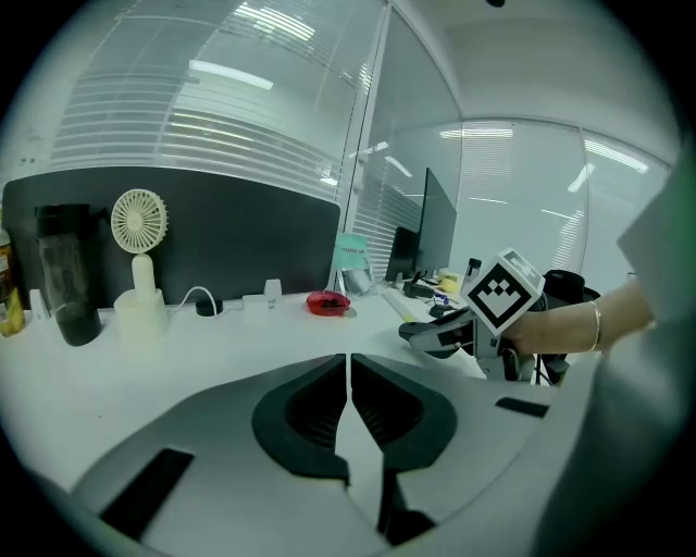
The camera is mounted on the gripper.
1. Depth to the surface at 318,291, please. Report lengths in cm.
about 44.6 centimeters
2. what depth is the surface at 443,333 at
Report lengths in cm.
about 20.2 centimeters
3. Ranking the surface at 339,307 and the surface at 491,341 by distance from the camera, which comes out farther?
the surface at 339,307
4. How far is the surface at 202,301 from me, looking through this camera? Report lengths in cm.
about 25.7 centimeters
